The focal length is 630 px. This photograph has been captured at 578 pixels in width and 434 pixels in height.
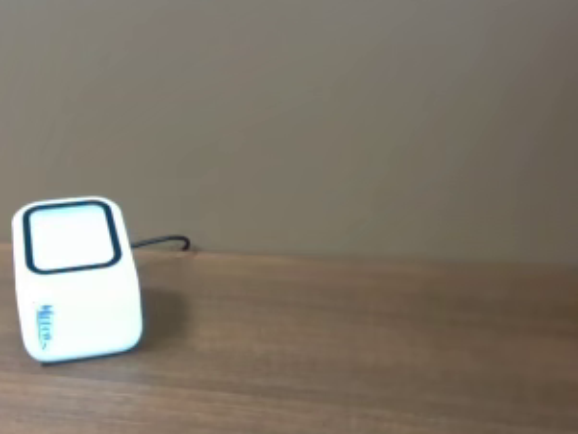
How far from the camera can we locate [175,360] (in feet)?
1.517

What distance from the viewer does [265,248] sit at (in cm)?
65.0

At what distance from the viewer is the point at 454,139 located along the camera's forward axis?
0.607 metres

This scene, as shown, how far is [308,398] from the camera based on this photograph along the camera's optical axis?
0.431m

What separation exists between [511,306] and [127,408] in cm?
34.8

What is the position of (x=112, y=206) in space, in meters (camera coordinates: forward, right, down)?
(0.519, -0.151, -0.009)

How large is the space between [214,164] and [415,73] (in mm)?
200

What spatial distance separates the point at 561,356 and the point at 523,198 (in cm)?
17.8

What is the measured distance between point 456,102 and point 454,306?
0.182m

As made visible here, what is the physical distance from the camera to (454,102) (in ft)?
1.948

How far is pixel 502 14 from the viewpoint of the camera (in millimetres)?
566

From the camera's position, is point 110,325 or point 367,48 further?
point 367,48

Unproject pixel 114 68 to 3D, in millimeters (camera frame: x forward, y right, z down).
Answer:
(582, -166, -141)

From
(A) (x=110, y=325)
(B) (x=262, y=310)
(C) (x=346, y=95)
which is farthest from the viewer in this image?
(C) (x=346, y=95)

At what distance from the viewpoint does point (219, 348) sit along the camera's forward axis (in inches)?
18.93

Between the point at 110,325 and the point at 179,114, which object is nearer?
the point at 110,325

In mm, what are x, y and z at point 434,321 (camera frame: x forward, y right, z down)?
(539, 119, 88)

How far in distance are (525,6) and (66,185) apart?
1.476 feet

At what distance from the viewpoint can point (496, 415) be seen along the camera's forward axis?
16.84 inches

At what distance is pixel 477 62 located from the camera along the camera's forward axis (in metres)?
0.581

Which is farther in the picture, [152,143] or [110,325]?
[152,143]

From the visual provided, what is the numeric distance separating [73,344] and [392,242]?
0.337 metres

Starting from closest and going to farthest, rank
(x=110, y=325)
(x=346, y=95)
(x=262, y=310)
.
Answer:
(x=110, y=325)
(x=262, y=310)
(x=346, y=95)
